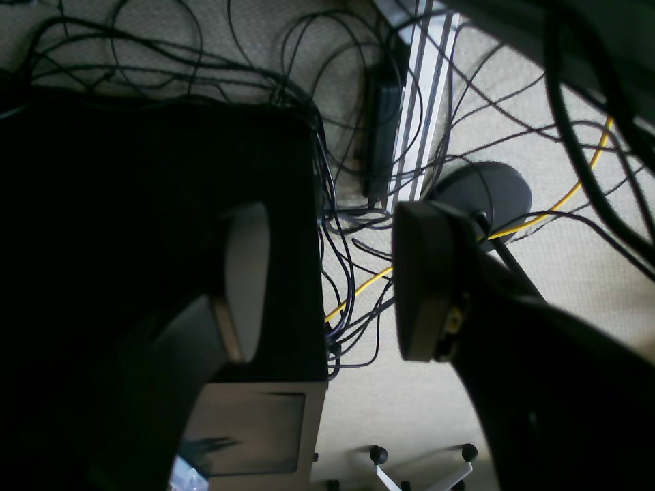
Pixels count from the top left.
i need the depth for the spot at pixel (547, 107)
Its depth is about 64.4 centimeters.
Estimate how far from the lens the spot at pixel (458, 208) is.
71.6 centimeters or so.
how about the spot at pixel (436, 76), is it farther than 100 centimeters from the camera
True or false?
False.
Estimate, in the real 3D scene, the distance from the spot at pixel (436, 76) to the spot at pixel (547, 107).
The distance is about 24.1 centimeters.
